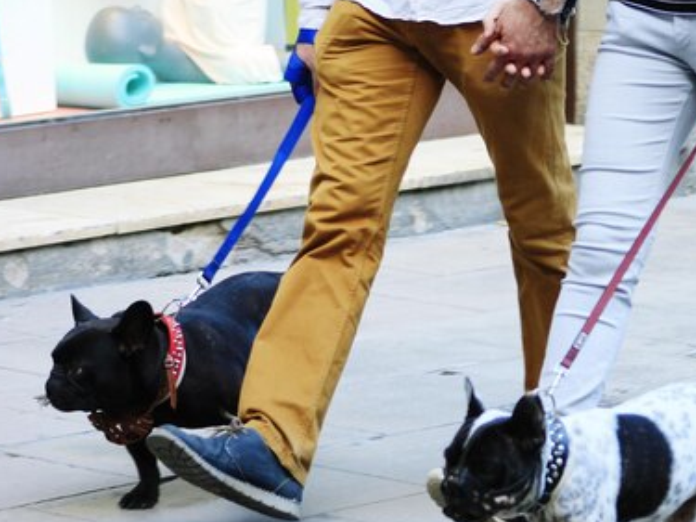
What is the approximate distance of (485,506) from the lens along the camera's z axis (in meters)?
8.58

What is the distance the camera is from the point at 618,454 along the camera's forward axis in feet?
29.2

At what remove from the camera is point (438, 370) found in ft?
46.6

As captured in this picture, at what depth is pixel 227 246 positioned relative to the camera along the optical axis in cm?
1165

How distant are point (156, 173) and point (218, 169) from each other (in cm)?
40

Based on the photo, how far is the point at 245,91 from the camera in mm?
19872

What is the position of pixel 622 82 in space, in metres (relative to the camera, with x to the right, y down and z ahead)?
(0.59, -0.38, 10.13)

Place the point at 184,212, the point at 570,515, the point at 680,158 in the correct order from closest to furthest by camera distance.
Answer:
1. the point at 570,515
2. the point at 680,158
3. the point at 184,212

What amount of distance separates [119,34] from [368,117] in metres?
8.80

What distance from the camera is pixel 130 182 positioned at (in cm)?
1886

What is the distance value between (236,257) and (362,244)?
7033 millimetres

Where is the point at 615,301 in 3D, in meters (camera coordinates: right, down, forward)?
(0.56, 0.09, 9.92)

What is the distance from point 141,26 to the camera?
64.4 ft

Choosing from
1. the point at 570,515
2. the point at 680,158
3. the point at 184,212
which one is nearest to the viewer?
the point at 570,515

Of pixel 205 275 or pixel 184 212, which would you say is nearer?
pixel 205 275

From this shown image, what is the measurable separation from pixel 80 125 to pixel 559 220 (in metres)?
7.66

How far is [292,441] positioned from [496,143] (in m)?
0.89

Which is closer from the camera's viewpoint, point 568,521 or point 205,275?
point 568,521

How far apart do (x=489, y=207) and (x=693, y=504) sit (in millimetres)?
10108

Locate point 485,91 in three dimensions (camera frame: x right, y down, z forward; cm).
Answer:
(31, -39, 1076)

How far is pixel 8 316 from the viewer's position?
16119 mm

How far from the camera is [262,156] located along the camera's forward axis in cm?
1979

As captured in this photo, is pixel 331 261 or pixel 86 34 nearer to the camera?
pixel 331 261
